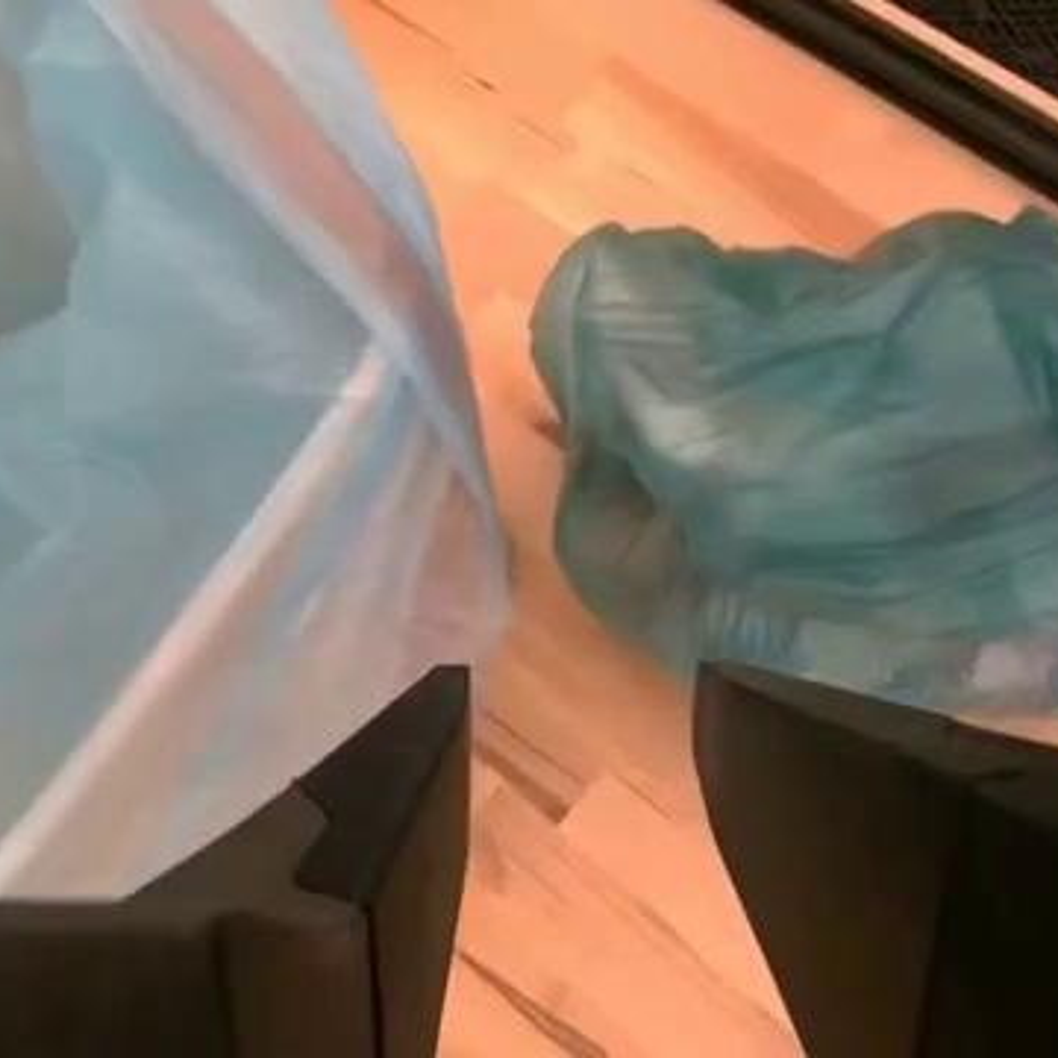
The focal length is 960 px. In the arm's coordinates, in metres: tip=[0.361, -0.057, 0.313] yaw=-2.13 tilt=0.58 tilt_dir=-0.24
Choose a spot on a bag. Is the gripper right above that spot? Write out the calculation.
Bag: at (930, 445)
Spot straight below the gripper: (664, 710)
Offset right in the image ≈ 0.077 m
Offset up in the image ≈ 0.068 m
Image right, in the arm's axes = (cos(yaw), sin(yaw)) = (cos(-2.13), sin(-2.13)) = (-0.531, -0.848)
Image up, in the arm's axes = (-sin(yaw), cos(yaw)) = (0.848, -0.531)
Move = offset right × image right + offset up × image up = 0.077 × (-0.531, -0.848) + 0.068 × (0.848, -0.531) = (0.017, -0.101) m
New position = tip + move = (0.361, -0.057) + (0.017, -0.101) = (0.378, -0.158) m
Length of the move = √(0.017² + (-0.101)²) = 0.102 m
Lined up (within 0.02 m)? 0.102 ≥ 0.02, so no
